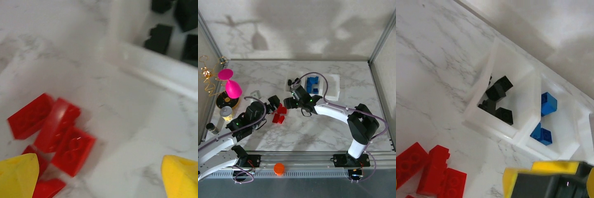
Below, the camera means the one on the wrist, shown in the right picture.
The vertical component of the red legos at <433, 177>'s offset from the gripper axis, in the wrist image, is 11.8 centimeters down.
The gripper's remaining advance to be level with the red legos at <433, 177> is 10.7 centimeters.
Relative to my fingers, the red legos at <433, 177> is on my left.
